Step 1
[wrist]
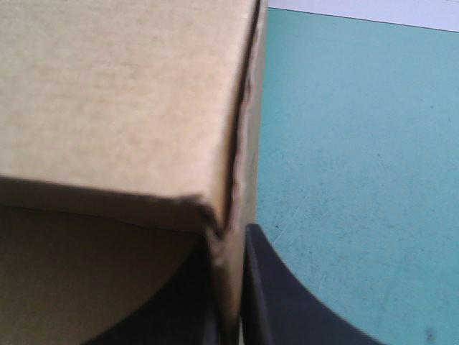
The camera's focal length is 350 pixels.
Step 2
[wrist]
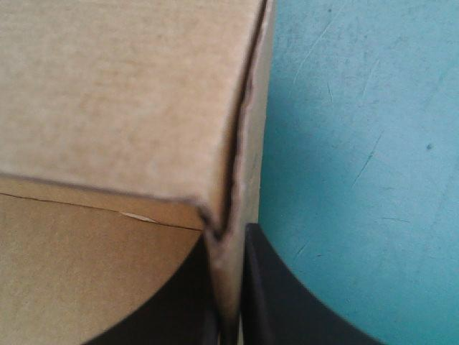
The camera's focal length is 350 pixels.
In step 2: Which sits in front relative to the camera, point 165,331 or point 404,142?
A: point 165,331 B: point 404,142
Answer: A
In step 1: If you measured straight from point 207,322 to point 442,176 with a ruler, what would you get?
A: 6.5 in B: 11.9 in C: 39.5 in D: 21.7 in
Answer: B
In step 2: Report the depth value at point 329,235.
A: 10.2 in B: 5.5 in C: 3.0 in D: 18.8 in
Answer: A
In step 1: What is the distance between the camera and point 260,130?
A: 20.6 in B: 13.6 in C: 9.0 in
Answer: B
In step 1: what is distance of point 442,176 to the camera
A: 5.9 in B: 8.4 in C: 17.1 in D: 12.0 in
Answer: D
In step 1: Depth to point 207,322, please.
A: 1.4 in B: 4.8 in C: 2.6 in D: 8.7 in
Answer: C
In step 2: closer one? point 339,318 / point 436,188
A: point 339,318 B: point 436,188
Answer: A
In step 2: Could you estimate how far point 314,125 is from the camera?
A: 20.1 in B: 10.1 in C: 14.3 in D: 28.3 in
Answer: B
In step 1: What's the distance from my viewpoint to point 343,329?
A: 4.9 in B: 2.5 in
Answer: B
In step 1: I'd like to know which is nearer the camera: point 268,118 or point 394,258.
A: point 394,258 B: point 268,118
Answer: A
